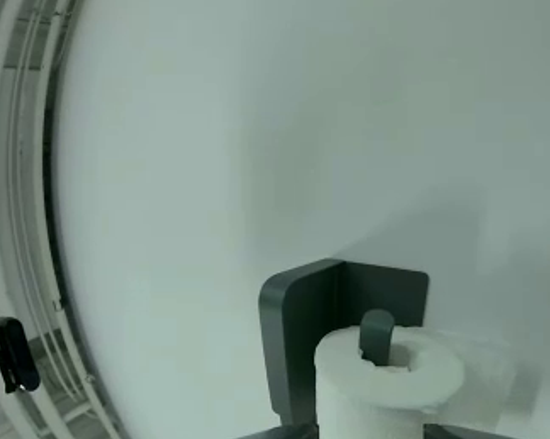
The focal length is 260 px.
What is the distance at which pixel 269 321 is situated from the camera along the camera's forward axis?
0.521 ft

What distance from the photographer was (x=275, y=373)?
0.17 metres

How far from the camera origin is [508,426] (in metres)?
0.11

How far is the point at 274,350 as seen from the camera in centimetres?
16.2

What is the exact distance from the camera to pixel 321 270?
0.18 m

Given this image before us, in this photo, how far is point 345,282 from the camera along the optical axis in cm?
19.8

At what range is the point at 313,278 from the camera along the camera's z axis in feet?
0.57

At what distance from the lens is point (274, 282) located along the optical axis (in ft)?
0.53

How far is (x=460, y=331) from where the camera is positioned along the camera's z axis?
148 millimetres
